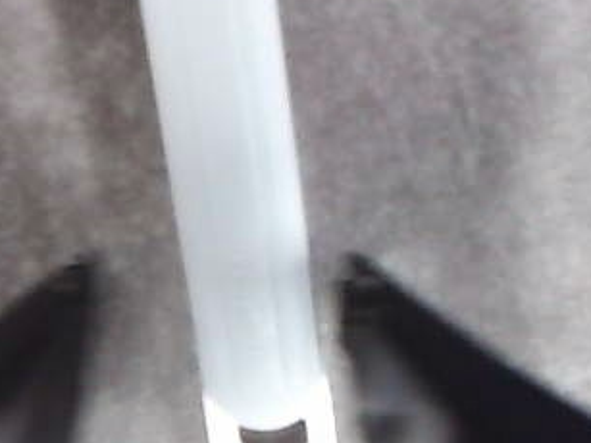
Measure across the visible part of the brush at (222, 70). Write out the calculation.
Physical size ≈ 1.9 cm
Edges: (152, 81), (284, 62)
Size in pixels = sqrt((284 - 152)^2 + (81 - 62)^2) = 133 px
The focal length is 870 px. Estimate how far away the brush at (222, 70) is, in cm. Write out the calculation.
Distance from the camera = focal length * physical size / size in pixels = 870 * 1.9 / 133 = 12.4 cm
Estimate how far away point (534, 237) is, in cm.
14.3
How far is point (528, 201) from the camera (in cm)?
14.2
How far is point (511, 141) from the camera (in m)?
0.142
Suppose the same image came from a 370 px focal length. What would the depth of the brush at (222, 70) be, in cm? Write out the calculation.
Distance from the camera = focal length * physical size / size in pixels = 370 * 1.9 / 133 = 5.3 cm
